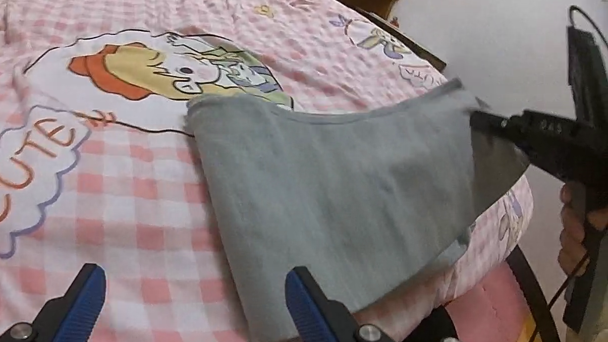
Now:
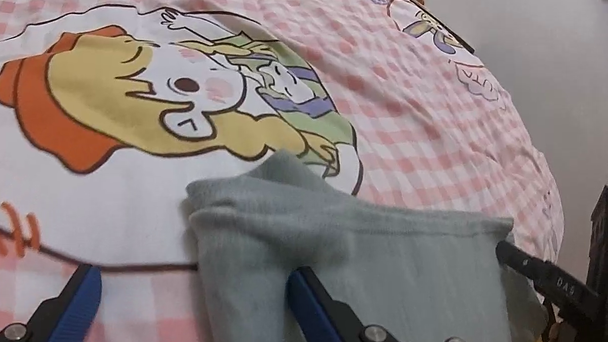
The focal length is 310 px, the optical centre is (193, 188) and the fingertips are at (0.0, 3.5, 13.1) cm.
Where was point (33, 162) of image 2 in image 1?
[106, 96]
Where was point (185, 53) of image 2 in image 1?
[184, 57]
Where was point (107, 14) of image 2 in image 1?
[131, 35]
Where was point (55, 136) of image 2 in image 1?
[117, 88]
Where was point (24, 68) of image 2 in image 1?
[89, 60]
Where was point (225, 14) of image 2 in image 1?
[210, 36]
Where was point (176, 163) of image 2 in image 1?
[181, 102]
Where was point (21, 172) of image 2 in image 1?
[101, 99]
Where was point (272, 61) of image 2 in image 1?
[239, 63]
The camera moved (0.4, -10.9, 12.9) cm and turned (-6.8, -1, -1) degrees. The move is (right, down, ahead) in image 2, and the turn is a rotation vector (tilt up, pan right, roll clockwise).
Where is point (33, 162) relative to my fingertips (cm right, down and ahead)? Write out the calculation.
Same point in image 1: (106, 96)
Lens distortion: too large to triangulate
Estimated depth ~ 14.1 cm
Right of the camera ~ -8.1 cm
Down from the camera ~ -1.3 cm
Offset = (right, down, depth) - fingertips = (-8.1, -1.3, 14.1) - (0.0, 3.5, 13.1) = (-8.1, -4.8, 1.0) cm
Between the fingers? no
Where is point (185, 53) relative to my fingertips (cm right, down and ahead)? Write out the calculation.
Same point in image 1: (184, 57)
Lens distortion: too large to triangulate
Estimated depth ~ 22.5 cm
Right of the camera ~ -0.6 cm
Down from the camera ~ -10.5 cm
Offset = (right, down, depth) - fingertips = (-0.6, -10.5, 22.5) - (0.0, 3.5, 13.1) = (-0.6, -14.0, 9.4) cm
Between the fingers? no
